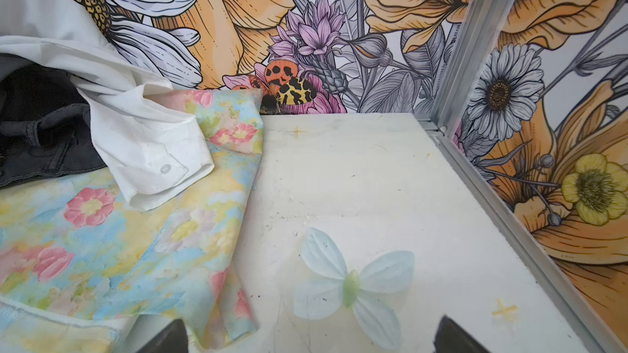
1. I want a half-size crop that excludes the part of the thin pastel floral cloth at (63, 254). Which half do I discard, left or right?
A. right
B. left
B
2. Someone sharing the camera's viewpoint is told to glance toward the dark grey garment at (25, 139). With 12 o'clock straight ahead, should they glance nearer 9 o'clock or 3 o'clock?
A. 3 o'clock
B. 9 o'clock
B
